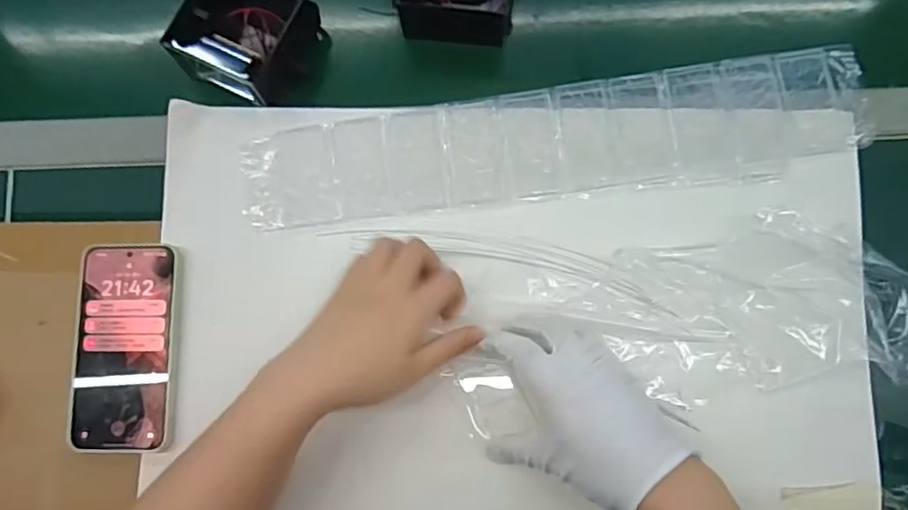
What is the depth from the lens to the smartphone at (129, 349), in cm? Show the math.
Opposite edges: (132, 246), (116, 452)
Actual size parallel to the image plane ≈ 15.4 cm
Size in pixels = √((132 - 116)² + (452 - 246)²) = 207 px
Focal length ≈ 550 px
Depth = focal length × actual size / size in pixels = 550 × 15.4 / 207 = 40.9 cm
